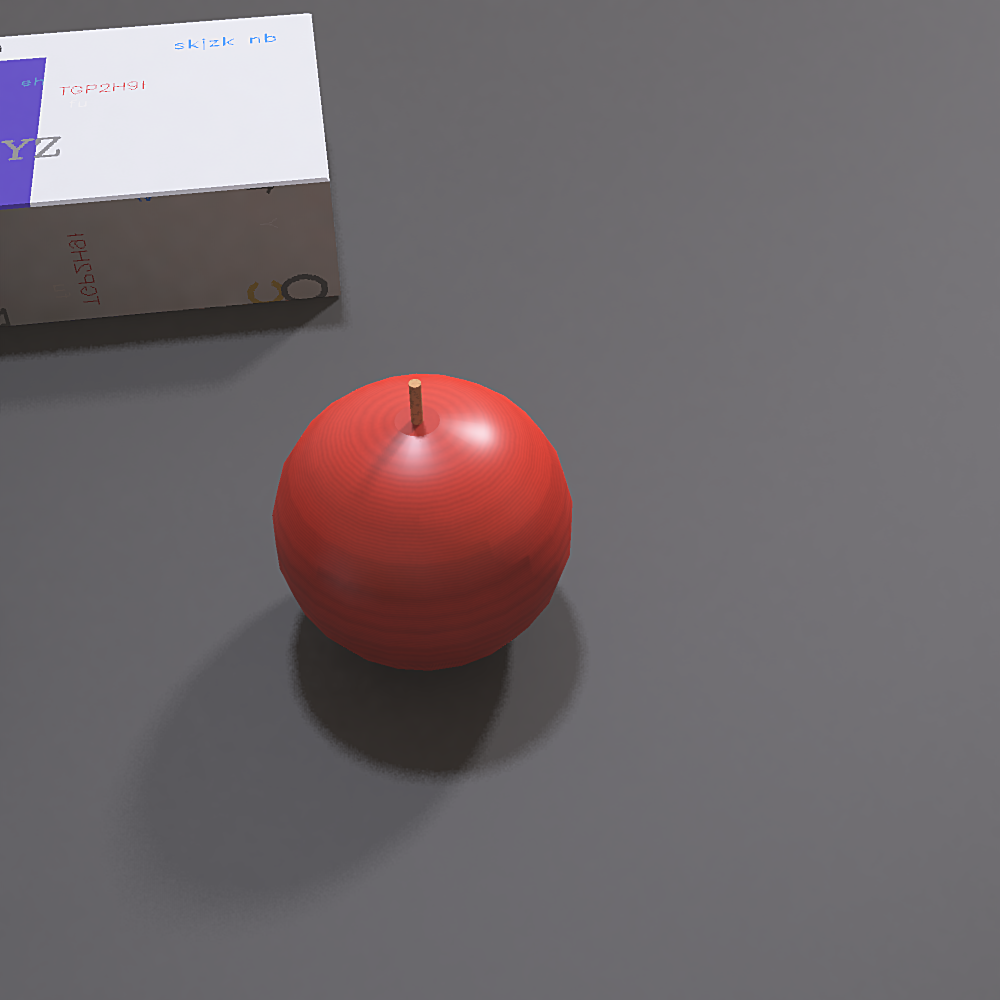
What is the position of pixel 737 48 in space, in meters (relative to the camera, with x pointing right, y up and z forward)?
(0.080, 0.151, 0.538)

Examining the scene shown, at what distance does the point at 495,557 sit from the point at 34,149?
0.20 m

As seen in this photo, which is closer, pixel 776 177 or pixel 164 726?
pixel 164 726

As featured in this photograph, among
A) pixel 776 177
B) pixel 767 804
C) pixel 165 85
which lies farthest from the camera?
pixel 776 177

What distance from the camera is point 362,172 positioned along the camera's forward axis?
49.0cm

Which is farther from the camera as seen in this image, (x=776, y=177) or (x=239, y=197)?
(x=776, y=177)

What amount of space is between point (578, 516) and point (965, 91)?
0.752ft

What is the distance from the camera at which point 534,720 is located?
346 mm

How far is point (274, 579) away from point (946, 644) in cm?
15.4

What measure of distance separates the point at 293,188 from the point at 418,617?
0.15m

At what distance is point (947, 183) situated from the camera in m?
0.48

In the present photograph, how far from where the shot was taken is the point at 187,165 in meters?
0.42

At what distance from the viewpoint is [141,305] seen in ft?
1.45

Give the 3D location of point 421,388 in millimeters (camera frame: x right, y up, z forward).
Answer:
(-16, 23, 335)

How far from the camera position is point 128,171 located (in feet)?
1.39

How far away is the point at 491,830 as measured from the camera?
327mm

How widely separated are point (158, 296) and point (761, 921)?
23.6cm

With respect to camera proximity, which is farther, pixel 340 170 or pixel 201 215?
pixel 340 170

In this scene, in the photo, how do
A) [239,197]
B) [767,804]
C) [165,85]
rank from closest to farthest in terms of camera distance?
[767,804] → [239,197] → [165,85]

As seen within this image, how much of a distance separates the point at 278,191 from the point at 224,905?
0.19m

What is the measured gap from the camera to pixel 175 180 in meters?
0.42

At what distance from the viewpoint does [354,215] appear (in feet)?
1.56

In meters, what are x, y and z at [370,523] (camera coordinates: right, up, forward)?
(-0.026, -0.005, 0.317)
